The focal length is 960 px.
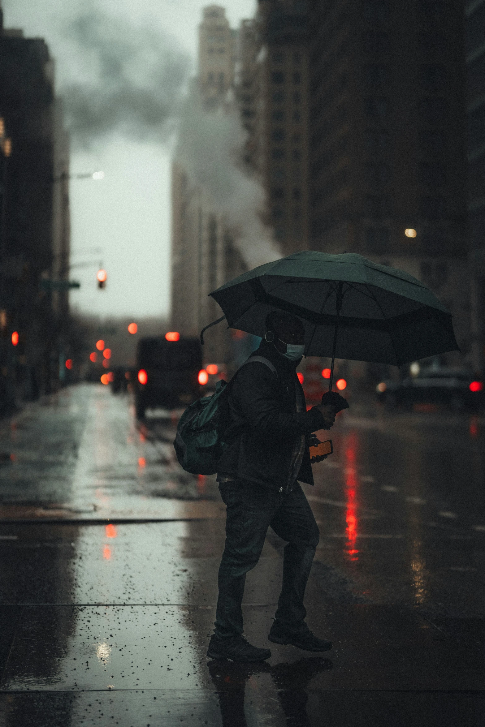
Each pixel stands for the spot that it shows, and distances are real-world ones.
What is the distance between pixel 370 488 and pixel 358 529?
12.1 feet

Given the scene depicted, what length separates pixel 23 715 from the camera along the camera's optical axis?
4207 millimetres

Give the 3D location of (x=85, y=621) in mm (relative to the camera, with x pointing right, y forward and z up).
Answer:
(-960, 5855, -1576)

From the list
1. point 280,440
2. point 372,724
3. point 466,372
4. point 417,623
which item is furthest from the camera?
point 466,372

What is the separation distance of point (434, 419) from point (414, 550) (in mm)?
25901

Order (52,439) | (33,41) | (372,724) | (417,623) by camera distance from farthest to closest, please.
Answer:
(33,41) > (52,439) > (417,623) > (372,724)

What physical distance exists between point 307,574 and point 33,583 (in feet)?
8.28

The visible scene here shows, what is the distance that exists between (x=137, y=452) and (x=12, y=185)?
52.1 meters

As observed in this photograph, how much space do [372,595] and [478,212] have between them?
175 feet

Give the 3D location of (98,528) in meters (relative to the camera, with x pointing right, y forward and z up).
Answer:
(-1.44, 9.58, -1.65)

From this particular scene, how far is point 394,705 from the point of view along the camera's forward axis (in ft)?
14.5

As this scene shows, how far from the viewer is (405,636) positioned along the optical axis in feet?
18.3

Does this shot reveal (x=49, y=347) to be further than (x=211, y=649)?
Yes

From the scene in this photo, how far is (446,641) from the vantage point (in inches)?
216

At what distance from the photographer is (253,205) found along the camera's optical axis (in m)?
40.4

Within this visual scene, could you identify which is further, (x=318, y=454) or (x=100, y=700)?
(x=318, y=454)

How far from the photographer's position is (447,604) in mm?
6449

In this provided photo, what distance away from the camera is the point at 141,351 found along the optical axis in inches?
1305

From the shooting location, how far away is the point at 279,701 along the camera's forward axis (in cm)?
443

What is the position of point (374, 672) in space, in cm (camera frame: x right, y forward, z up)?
(67, 488, -157)

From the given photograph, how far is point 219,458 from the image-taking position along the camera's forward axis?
5066mm

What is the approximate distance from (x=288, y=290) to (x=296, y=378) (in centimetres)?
61

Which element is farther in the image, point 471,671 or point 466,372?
point 466,372
